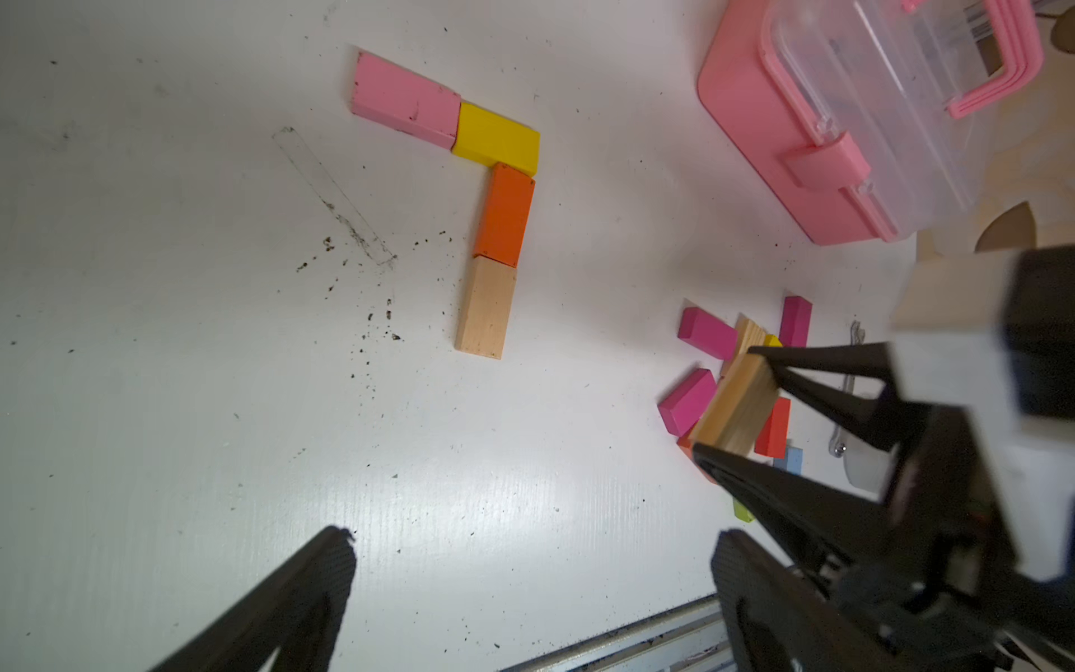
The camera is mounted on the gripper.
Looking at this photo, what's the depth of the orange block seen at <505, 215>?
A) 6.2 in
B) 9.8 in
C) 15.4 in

B

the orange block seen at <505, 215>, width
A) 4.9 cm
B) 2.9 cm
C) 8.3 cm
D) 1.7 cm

B

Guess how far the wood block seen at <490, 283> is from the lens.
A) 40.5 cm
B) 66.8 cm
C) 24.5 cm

C

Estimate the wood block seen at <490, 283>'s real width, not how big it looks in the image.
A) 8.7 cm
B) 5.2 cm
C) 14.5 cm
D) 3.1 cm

D

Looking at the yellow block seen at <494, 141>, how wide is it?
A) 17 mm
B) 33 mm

B

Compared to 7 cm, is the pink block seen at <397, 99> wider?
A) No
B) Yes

A

